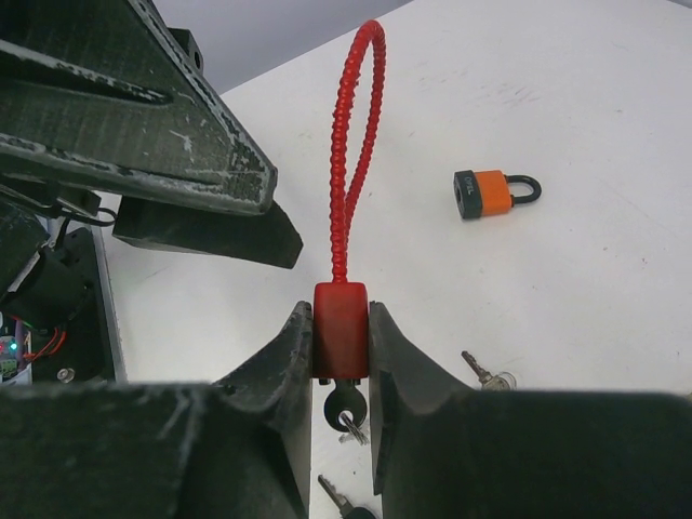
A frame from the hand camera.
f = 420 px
1. From where the camera stands, is the surface at (84, 250) or the surface at (174, 345) closer?
surface at (174, 345)
2. Which of these is closer to the viewer: the surface at (103, 284) or the surface at (337, 217)?
surface at (337, 217)
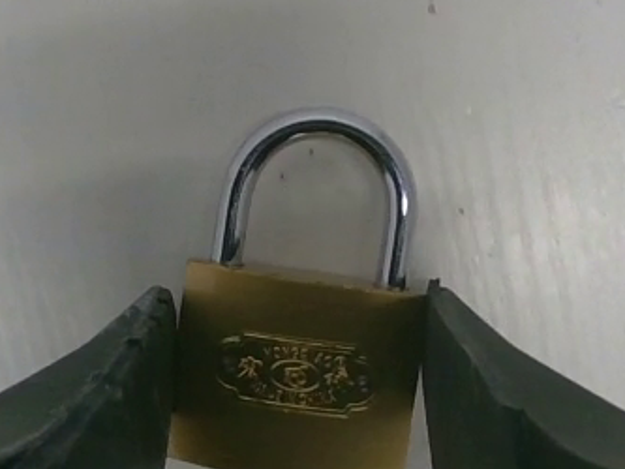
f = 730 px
3. From where the camera stands, is the surface at (126, 453) or the surface at (419, 334) closer?
surface at (126, 453)
